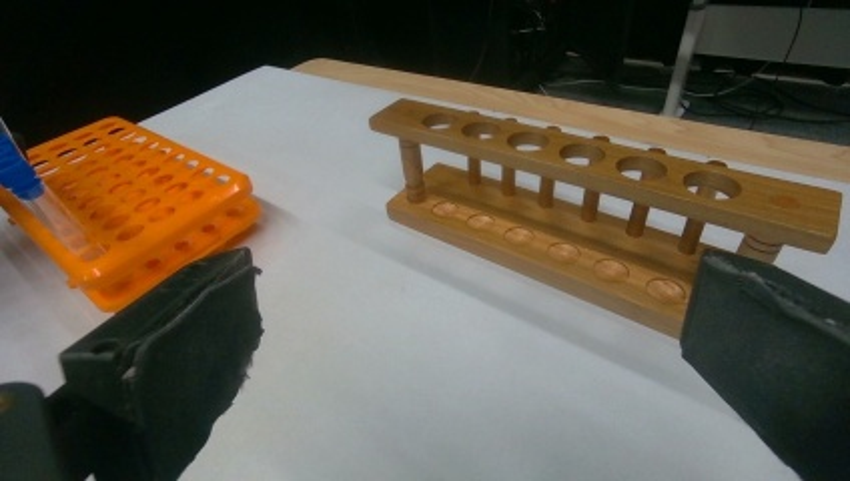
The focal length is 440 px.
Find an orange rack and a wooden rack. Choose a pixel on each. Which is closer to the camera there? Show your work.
Orange rack: at (161, 205), depth ~ 30.3 cm
Wooden rack: at (598, 255), depth ~ 26.6 cm
Comparison: 26.6 < 30.3
Answer: wooden rack
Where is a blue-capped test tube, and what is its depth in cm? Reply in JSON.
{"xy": [39, 199], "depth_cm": 23.5}
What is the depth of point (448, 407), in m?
0.219
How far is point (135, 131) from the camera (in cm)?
40.3
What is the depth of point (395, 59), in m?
1.624
